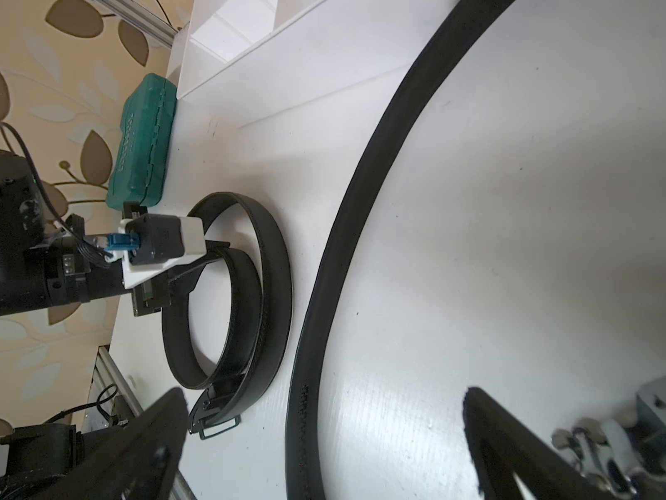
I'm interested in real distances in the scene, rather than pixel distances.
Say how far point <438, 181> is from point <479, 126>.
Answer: about 39 mm
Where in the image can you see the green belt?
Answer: I'd need a view that shows the green belt, and this one doesn't.
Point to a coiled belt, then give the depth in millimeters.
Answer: <279, 278>, 258 mm
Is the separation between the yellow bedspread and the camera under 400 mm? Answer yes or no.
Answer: I can't answer that: there isn't a yellow bedspread in the photo.
